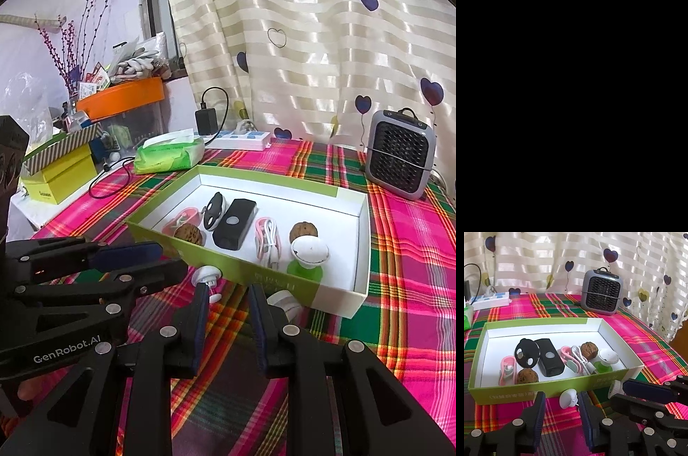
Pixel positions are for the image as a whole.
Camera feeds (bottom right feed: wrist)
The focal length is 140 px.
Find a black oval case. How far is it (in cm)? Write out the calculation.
Position in the image: (526, 353)
Edge pixels: (521, 366), (533, 341)
Size in the image = √((533 - 521)² + (366 - 341)²) = 28 px
Physical size ≈ 4.2 cm
Depth = focal length × physical size / size in the image = 140 × 4.2 / 28 = 21.0 cm
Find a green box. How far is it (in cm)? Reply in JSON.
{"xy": [539, 387], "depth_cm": 14.8}
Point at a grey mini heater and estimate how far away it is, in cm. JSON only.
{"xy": [601, 292], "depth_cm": 35.8}
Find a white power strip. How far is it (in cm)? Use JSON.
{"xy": [491, 301], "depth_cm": 35.2}
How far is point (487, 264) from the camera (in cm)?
34.6
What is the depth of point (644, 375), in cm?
22.4
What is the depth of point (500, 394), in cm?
13.9
